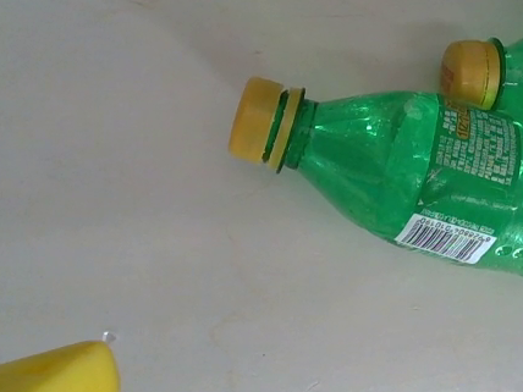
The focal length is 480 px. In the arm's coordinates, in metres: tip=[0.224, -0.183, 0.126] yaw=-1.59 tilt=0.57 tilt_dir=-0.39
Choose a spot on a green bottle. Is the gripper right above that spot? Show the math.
Green bottle: pixel (475, 194)
Where the gripper would land: (278, 291)
Gap right in the image: about 0.057 m
Gap up in the image: about 0.036 m
Image right, in the arm's axes = (cos(yaw), sin(yaw)) = (cos(-1.59), sin(-1.59)) = (-0.019, -1.000)
Image up, in the arm's axes = (-sin(yaw), cos(yaw)) = (1.000, -0.019)
Move = gap right * image right + gap up * image up = 0.057 * (-0.019, -1.000) + 0.036 * (1.000, -0.019) = (0.035, -0.058) m
Target = tip + move = (0.224, -0.183) + (0.035, -0.058) = (0.259, -0.241) m
Distance to move = sqrt(0.035^2 + (-0.058)^2) = 0.068 m
Lined up (within 0.02 m)? 0.068 >= 0.02, so no
